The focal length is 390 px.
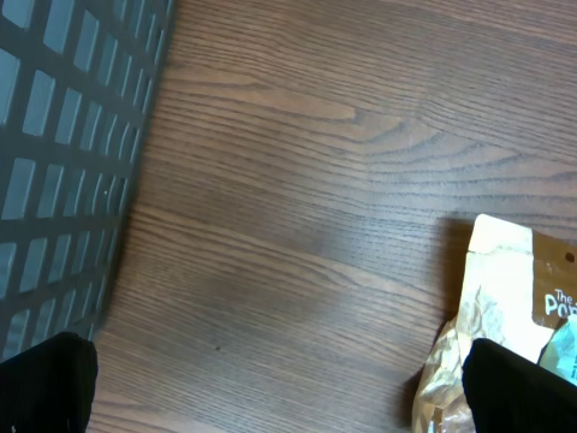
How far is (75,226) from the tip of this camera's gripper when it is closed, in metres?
0.171

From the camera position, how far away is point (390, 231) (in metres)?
0.314

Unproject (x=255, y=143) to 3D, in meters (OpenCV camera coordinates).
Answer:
(-0.027, -0.059, 0.317)

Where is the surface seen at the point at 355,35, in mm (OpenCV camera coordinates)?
(53, -145, 314)

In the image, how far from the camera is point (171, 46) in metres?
0.319

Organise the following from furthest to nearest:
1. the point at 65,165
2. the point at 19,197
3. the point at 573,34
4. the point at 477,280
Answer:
1. the point at 573,34
2. the point at 477,280
3. the point at 65,165
4. the point at 19,197

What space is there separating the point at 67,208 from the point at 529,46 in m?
0.348

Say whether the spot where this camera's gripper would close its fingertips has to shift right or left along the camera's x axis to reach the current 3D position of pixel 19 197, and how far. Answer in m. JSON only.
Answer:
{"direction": "left", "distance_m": 0.110}

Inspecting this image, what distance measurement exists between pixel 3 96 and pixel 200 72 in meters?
0.198

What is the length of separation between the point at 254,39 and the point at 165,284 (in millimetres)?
215

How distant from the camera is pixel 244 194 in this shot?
0.318m

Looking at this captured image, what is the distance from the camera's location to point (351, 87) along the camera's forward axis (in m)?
0.314

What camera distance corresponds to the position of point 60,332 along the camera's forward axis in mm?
227

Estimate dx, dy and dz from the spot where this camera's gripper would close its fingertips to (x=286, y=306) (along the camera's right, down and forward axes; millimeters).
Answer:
(3, 39, 223)

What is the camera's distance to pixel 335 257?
1.036ft

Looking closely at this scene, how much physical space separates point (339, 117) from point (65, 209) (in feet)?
0.686

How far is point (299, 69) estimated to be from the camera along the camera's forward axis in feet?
1.035

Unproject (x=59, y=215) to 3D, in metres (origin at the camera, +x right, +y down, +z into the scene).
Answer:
(-0.119, 0.000, 0.197)

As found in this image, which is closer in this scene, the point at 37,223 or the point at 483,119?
the point at 37,223

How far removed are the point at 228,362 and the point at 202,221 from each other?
0.118 meters

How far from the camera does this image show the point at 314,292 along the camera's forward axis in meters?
0.317

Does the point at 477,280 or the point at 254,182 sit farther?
the point at 254,182

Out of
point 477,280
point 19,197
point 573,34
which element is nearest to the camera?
point 19,197

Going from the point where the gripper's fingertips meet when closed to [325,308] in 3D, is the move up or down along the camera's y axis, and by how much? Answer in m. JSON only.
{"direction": "down", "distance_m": 0.040}

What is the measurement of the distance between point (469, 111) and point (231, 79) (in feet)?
0.627

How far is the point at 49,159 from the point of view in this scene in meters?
0.177
